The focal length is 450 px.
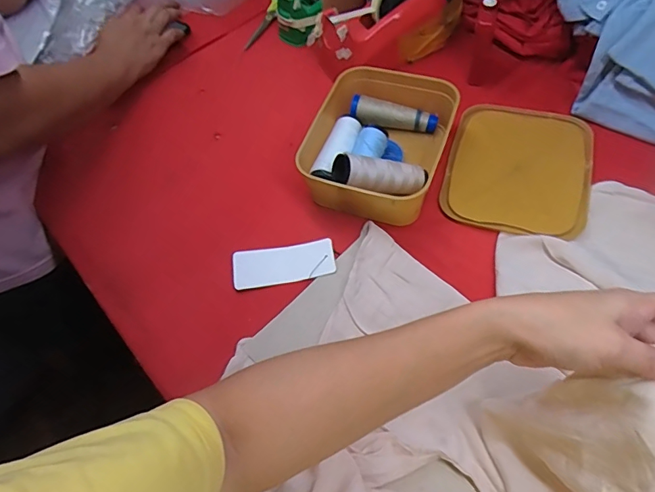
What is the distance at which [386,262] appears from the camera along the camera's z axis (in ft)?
1.692

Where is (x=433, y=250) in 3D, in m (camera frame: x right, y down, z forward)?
(0.127, 0.006, 0.535)

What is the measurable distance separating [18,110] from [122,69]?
21.4cm

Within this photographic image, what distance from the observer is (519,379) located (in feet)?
1.415

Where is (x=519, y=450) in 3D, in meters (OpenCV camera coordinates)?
(0.165, 0.175, 0.382)

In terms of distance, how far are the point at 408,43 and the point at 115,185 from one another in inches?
18.58

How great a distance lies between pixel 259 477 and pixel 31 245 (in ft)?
1.610

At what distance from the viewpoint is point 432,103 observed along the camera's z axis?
1.959 feet

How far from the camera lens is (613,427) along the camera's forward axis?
1.027 feet

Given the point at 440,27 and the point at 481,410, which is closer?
the point at 481,410

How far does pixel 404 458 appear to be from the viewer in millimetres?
408

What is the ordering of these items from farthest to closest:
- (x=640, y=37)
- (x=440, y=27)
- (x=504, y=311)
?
(x=440, y=27)
(x=640, y=37)
(x=504, y=311)

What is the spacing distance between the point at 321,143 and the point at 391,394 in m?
0.372

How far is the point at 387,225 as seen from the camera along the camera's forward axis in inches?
21.57

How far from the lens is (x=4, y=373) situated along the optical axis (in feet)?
3.851

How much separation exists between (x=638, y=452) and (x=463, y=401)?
6.29 inches

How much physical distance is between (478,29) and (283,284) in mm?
425

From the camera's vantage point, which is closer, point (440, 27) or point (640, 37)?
point (640, 37)

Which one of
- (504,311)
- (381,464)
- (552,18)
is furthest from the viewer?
(552,18)

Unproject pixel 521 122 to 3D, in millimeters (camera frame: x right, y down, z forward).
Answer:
(260, -165, 598)

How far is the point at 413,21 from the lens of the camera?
64.8 centimetres

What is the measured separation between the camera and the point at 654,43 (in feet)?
1.635

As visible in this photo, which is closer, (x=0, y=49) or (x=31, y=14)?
(x=0, y=49)
